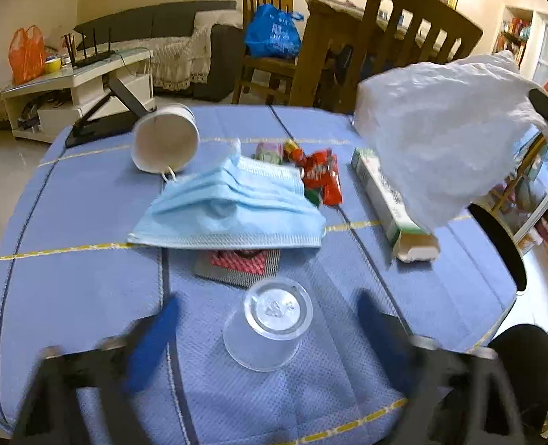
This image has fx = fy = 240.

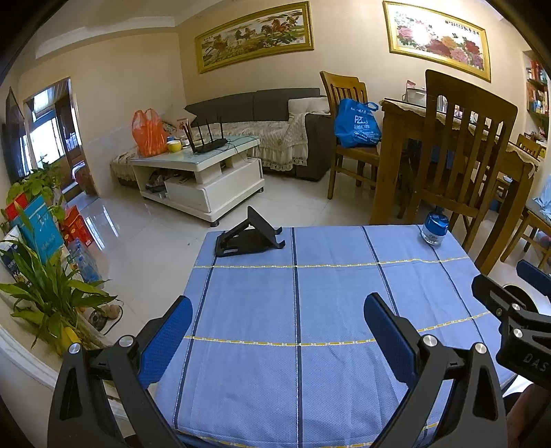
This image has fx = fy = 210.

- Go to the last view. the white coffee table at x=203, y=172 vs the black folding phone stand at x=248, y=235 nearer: black folding phone stand
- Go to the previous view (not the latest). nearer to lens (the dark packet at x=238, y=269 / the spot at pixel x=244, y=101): dark packet at x=238, y=269
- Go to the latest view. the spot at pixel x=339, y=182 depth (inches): 66.3
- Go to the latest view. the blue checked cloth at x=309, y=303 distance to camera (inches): 12.7
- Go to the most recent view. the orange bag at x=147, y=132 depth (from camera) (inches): 52.3
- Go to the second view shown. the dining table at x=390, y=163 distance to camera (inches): 30.6
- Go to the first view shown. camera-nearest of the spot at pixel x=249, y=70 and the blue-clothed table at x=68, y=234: blue-clothed table at x=68, y=234
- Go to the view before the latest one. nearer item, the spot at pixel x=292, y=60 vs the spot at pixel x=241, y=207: spot at pixel x=241, y=207
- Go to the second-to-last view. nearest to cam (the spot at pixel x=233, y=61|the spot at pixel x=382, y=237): spot at pixel x=382, y=237
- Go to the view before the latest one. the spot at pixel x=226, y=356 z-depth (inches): 4.9
